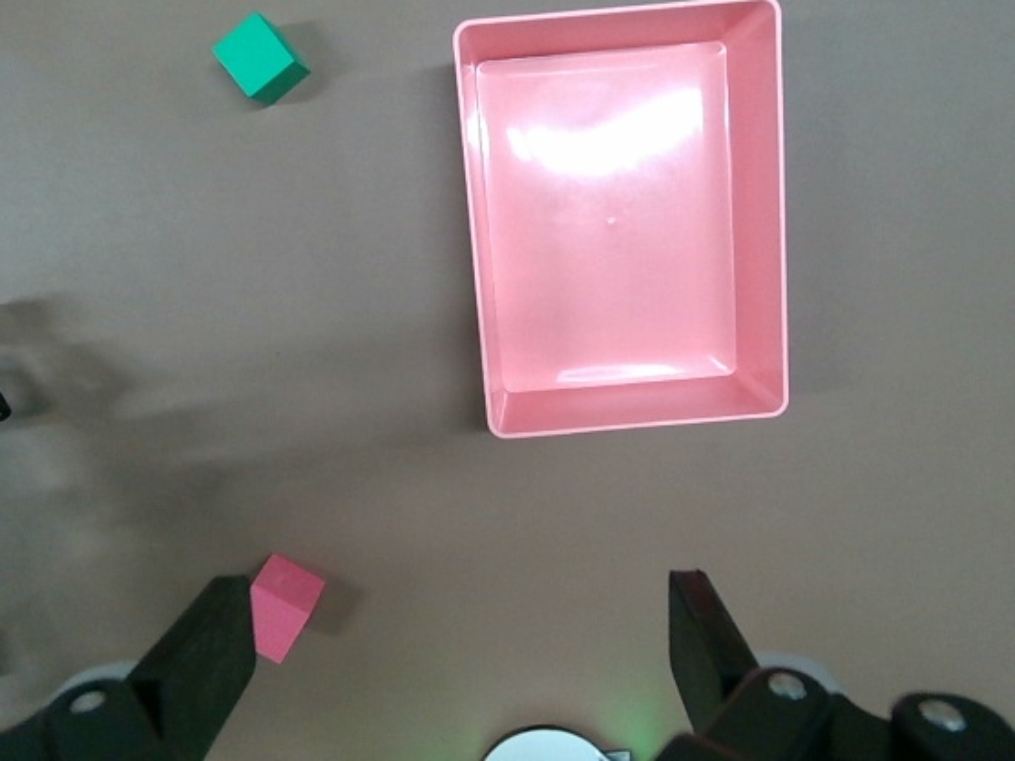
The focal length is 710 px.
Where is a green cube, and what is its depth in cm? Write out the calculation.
Pixel: (254, 53)
Edge pixels: (236, 79), (284, 40)
Size in the image = √((284 − 236)² + (79 − 40)²) = 62 px
Real size ≈ 5.1 cm
Distance = focal length × real size / size in the image = 710 × 5.1 / 62 = 58.4 cm
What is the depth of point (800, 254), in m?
0.638
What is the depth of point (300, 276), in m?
0.648
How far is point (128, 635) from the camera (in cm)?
71.7
